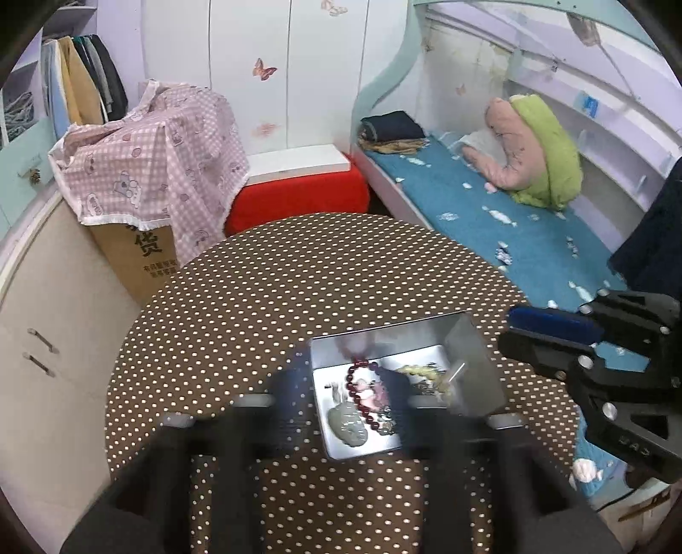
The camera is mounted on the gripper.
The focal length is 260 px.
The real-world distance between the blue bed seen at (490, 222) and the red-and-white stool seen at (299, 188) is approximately 35 inches.
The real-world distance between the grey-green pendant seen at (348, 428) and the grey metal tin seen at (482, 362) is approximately 5 inches.
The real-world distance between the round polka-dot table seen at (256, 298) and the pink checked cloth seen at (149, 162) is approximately 23 inches.
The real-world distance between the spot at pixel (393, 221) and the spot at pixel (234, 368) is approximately 12 inches.
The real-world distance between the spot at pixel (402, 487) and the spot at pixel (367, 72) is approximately 65 inches.
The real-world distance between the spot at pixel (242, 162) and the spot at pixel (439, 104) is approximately 50 inches.
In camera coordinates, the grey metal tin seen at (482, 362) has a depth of 8 inches.
